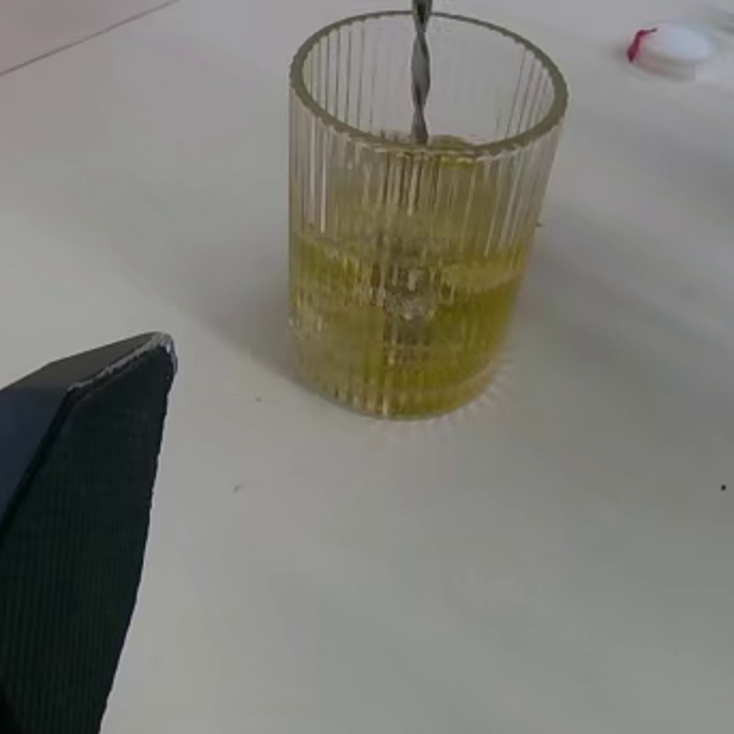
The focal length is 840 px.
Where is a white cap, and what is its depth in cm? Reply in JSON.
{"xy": [670, 48], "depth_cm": 39.7}
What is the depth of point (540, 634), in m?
0.20
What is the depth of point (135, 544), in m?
0.09
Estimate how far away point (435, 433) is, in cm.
24.4
